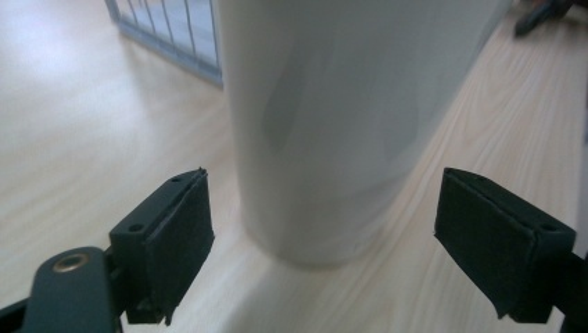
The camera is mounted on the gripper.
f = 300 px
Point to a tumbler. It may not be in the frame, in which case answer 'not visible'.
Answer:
x=333, y=125
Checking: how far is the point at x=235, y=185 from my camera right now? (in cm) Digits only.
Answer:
18.0
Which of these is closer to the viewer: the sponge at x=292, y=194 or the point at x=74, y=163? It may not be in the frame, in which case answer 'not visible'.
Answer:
not visible
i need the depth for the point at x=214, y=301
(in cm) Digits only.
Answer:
13.6
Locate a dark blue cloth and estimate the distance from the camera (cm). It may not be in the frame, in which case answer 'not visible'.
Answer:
not visible
